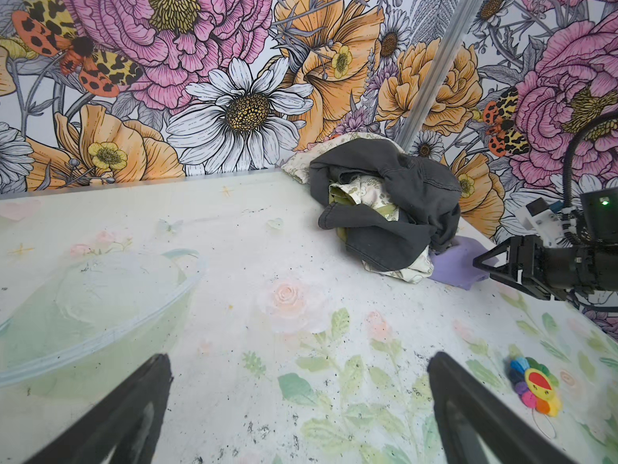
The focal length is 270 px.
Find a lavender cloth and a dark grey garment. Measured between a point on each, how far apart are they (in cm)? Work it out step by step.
Lavender cloth: at (456, 272), depth ≈ 51.4 cm
Dark grey garment: at (422, 186), depth ≈ 53.1 cm
Gap in the image plane ≈ 16.7 cm
Depth gap = 53.1 - 51.4 = 1.7 cm
Distance = sqrt(gap in the image plane^2 + depth gap^2) = sqrt(16.7^2 + 1.7^2) = 16.8 cm
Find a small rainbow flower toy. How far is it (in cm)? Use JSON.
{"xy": [535, 383], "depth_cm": 38.8}
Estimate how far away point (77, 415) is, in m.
0.27
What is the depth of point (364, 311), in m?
0.43
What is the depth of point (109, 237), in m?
0.43
